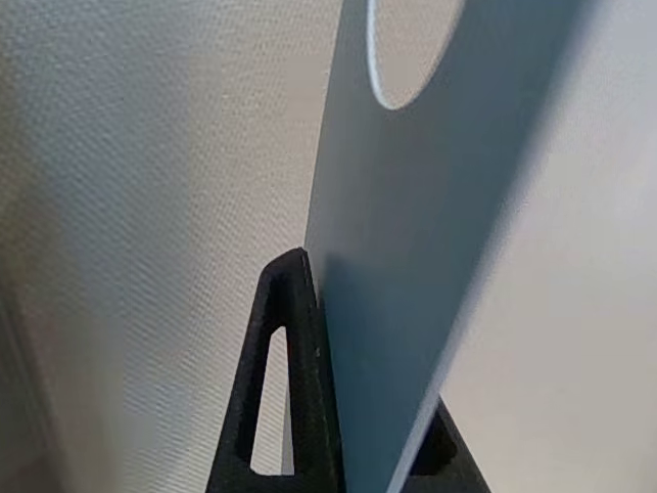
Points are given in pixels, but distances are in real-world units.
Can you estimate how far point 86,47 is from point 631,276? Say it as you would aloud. Thirty-eight centimetres.
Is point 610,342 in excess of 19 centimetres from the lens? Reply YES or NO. YES.
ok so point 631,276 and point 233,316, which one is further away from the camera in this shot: Point 631,276.
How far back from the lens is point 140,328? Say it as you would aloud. Eighteen centimetres.
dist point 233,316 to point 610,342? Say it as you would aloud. Thirty-three centimetres.
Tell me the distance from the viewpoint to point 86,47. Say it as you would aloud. Fourteen centimetres.
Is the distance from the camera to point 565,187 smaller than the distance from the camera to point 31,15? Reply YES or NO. NO.
